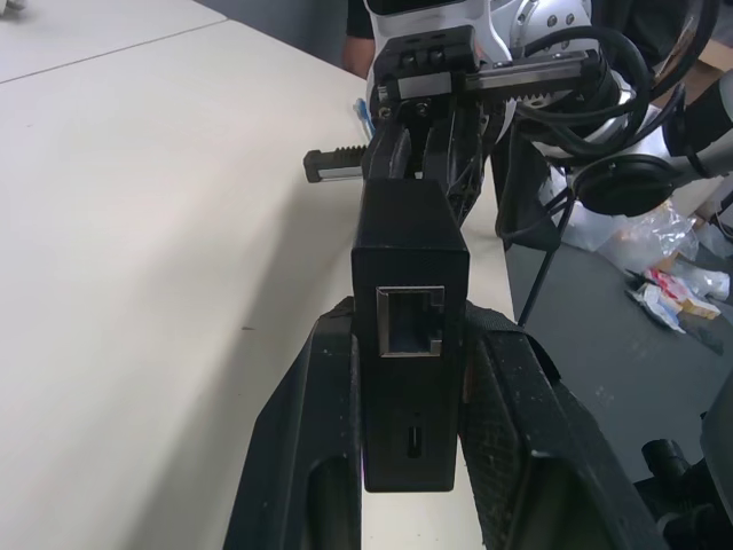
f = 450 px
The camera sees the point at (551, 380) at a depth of 7 centimetres.
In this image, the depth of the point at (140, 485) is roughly 15 centimetres.
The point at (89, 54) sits 37 centimetres from the camera.
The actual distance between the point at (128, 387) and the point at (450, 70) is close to 17 centimetres.
